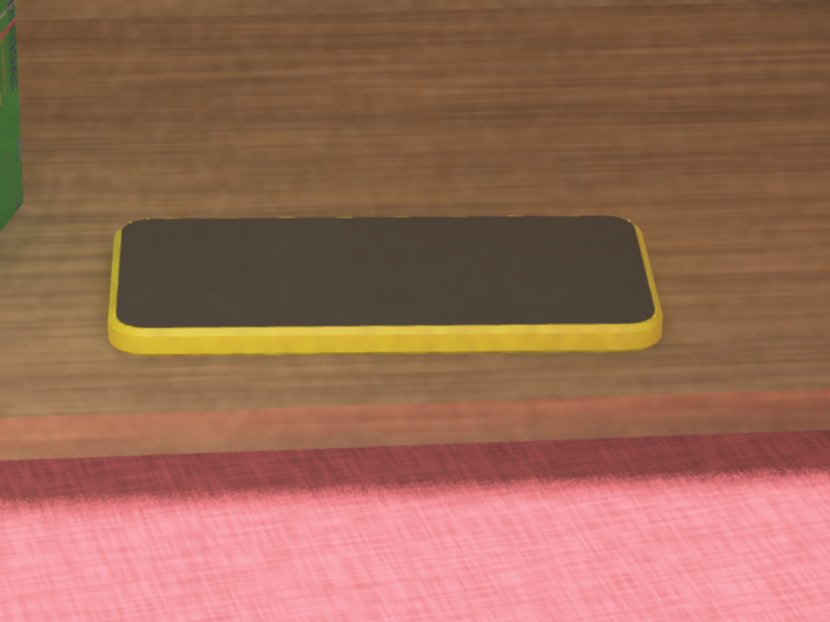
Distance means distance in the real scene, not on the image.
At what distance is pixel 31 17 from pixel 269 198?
15.6 cm

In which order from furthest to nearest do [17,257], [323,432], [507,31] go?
[507,31], [17,257], [323,432]

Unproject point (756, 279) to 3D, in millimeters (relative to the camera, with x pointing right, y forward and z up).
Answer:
(93, 913, 8)

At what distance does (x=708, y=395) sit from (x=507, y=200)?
0.408 feet

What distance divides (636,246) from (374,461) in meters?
0.11

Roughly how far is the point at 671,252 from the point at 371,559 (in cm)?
16.7

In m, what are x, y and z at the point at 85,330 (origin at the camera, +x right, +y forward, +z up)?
(-0.086, 0.880, -0.005)

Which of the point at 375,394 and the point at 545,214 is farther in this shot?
the point at 545,214

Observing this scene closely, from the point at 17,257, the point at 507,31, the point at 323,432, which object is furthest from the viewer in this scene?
the point at 507,31

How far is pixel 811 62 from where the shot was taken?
3.451ft

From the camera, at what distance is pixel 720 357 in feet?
2.86

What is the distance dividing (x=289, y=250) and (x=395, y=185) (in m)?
0.07

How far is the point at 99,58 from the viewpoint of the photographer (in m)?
1.05

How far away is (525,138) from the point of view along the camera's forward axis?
3.269 ft

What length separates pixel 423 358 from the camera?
86.9 centimetres

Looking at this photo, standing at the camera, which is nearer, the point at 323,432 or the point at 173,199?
the point at 323,432

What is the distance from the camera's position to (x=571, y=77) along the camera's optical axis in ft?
3.41

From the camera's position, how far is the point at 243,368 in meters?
0.86

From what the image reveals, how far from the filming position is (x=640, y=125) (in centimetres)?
100.6

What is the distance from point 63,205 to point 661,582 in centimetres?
24.0

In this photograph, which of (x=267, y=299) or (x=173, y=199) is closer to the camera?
(x=267, y=299)

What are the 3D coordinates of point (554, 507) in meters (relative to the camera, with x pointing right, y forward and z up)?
(0.034, 0.826, -0.048)

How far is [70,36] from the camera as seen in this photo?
3.484ft
